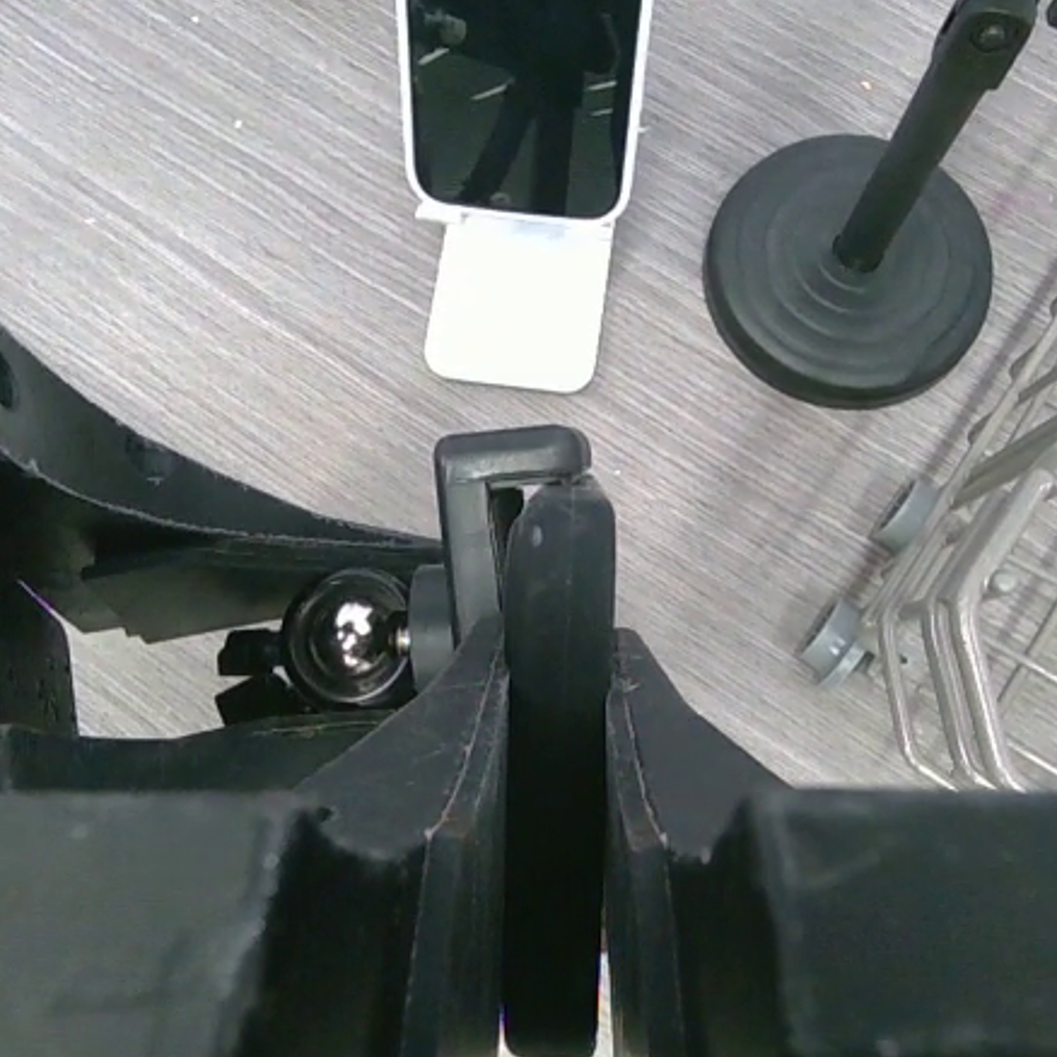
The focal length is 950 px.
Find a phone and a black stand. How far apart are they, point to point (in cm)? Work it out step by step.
Phone: at (520, 49), depth ≈ 28.1 cm
Black stand: at (848, 249), depth ≈ 34.7 cm
Offset across the image ≈ 12.4 cm
Depth offset = 34.7 - 28.1 = 6.6 cm
Distance = √(offset across the image² + depth offset²) = √(12.4² + 6.6²) = 14.0 cm
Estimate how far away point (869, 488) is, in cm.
35.8
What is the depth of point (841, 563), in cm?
35.2
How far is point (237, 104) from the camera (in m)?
0.39
